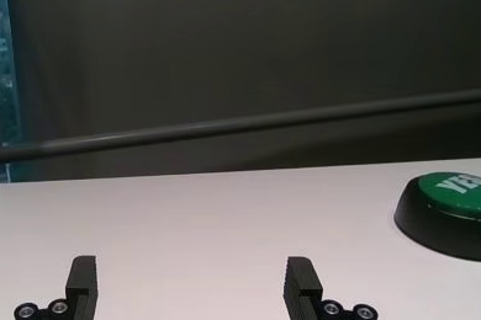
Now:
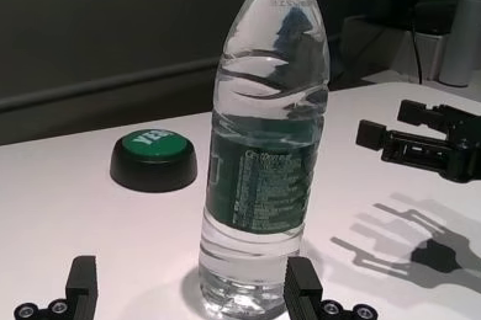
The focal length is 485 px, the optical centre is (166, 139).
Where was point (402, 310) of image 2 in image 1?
out of view
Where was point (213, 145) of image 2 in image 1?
out of view
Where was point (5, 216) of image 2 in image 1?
[264, 256]
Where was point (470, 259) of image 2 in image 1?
out of view
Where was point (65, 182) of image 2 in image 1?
[332, 225]
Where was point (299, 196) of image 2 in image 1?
out of view
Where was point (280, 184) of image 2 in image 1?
out of view
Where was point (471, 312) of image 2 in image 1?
out of view
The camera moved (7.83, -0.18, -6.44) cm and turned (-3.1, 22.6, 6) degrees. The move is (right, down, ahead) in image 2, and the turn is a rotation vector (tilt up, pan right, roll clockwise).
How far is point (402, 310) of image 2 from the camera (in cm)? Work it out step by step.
In image 1: out of view, so can't triangulate
Depth by eye ≈ 33.0 cm
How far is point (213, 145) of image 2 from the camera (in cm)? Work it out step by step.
In image 1: out of view, so can't triangulate
Depth by eye ≈ 28.9 cm
